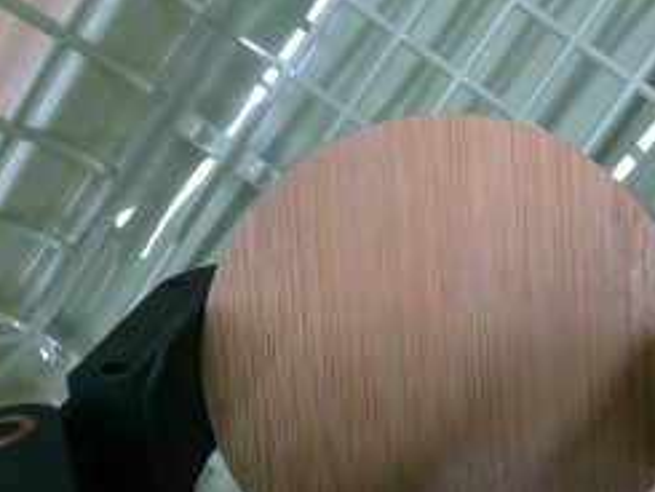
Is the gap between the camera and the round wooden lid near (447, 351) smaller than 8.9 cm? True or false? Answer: True.
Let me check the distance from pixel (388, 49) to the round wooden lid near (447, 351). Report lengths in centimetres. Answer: 15.6 cm.
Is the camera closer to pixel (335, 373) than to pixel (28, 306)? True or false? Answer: True.
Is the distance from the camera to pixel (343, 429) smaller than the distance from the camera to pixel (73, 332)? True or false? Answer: True.
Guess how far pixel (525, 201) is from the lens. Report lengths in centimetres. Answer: 6.7 cm.
